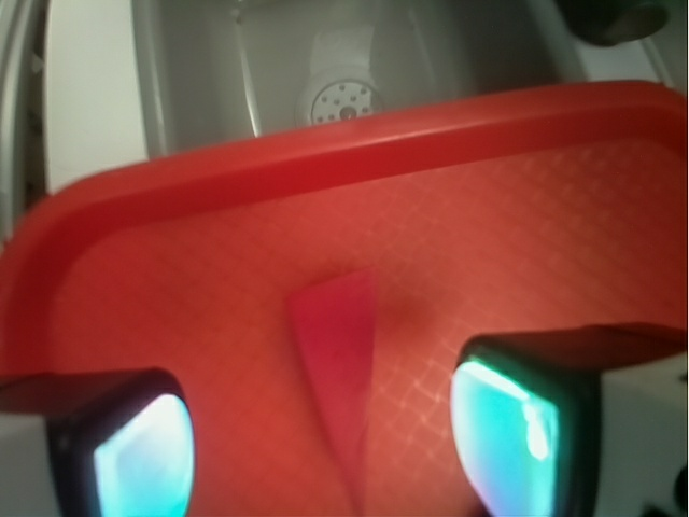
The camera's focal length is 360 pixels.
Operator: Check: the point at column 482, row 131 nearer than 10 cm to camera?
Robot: no
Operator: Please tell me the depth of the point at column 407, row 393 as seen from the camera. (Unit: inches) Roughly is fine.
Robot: about 5 in
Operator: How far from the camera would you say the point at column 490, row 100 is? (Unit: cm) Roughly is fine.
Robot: about 12 cm
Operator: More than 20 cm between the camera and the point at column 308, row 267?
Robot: no
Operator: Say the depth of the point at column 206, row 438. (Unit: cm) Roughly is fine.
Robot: about 12 cm
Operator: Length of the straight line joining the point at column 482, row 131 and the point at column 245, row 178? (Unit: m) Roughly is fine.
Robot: about 0.08 m
